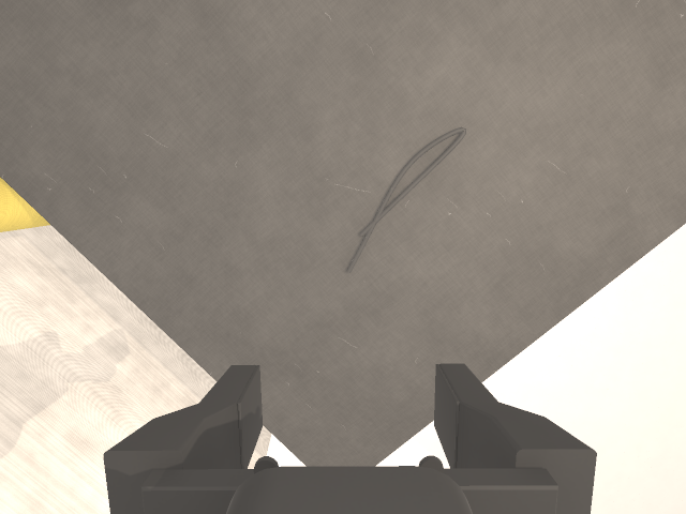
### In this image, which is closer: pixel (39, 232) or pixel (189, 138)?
Pixel (189, 138)

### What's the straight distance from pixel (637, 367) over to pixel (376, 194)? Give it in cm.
About 148.6 centimetres

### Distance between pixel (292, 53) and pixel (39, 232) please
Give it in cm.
About 61.1 centimetres

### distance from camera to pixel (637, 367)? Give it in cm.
About 136.6 centimetres

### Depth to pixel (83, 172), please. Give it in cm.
About 40.4 centimetres

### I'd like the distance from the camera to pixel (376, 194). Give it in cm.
About 41.8 centimetres

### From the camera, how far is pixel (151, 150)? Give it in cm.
About 40.2 centimetres

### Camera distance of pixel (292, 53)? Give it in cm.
About 38.7 centimetres

